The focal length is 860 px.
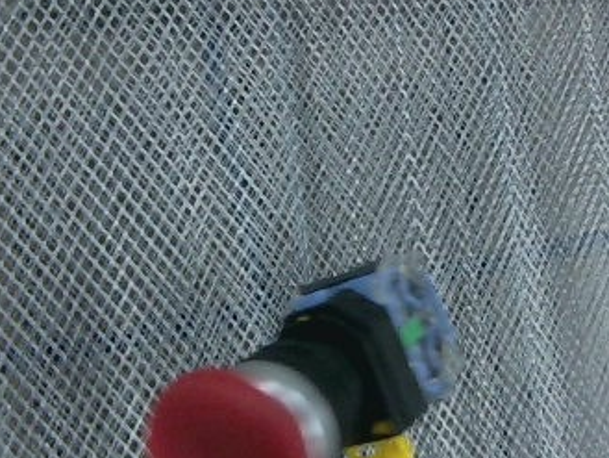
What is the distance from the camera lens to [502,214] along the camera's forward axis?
1.227 feet

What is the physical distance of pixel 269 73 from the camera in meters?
0.353

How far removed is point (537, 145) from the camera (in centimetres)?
37.6

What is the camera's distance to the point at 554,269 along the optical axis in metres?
0.377

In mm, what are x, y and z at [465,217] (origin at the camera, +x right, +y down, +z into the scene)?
(70, -5, 371)

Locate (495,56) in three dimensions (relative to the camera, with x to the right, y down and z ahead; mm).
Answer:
(83, -76, 371)

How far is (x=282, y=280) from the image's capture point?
35.2 cm

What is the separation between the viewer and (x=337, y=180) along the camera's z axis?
1.185 ft

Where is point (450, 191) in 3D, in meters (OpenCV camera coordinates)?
(0.063, -0.016, 0.370)

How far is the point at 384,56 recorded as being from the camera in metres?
0.362

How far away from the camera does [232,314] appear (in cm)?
34.4

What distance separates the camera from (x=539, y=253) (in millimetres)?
376
